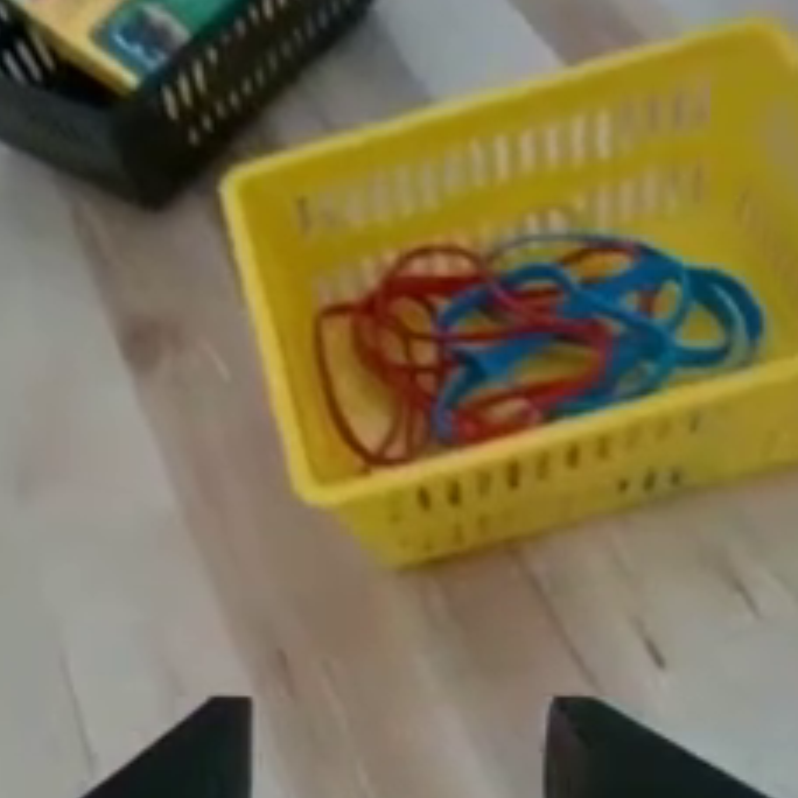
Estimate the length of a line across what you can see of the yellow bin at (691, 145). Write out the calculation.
Actual size ≈ 11.5 cm
Edge pixels: (554, 76), (667, 491)
Apparent size = sqrt((667 - 554)^2 + (491 - 76)^2) = 430 px
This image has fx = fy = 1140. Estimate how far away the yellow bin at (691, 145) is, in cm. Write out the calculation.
Depth = focal length * actual size / apparent size = 1140 * 11.5 / 430 = 30.5 cm
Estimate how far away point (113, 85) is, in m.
0.376
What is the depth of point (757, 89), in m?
0.301
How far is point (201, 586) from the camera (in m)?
0.308
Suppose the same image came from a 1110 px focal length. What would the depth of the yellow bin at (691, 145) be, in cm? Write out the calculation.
Depth = focal length * actual size / apparent size = 1110 * 11.5 / 430 = 29.7 cm
